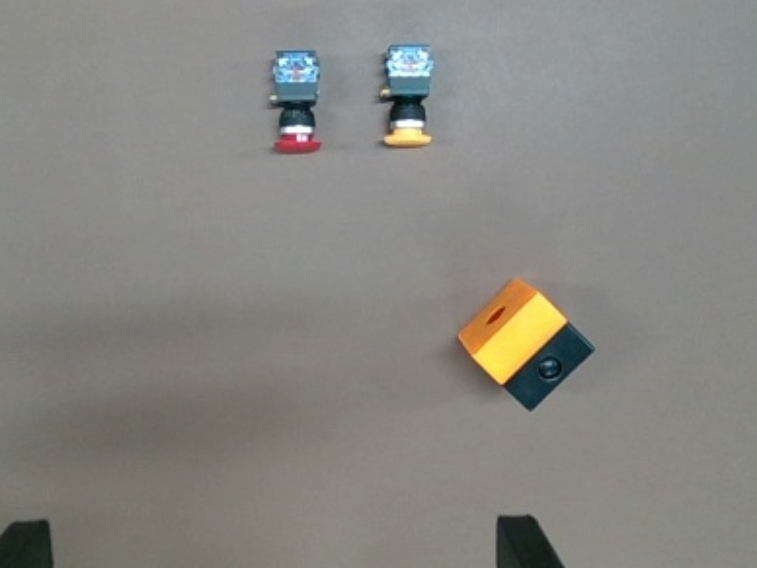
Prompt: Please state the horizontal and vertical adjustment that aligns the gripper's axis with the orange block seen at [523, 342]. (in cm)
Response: Move 16.6 centimetres to the right and 5.3 centimetres down.

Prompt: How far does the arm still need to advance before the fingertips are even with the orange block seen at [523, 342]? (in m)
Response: Something like 0.405 metres.

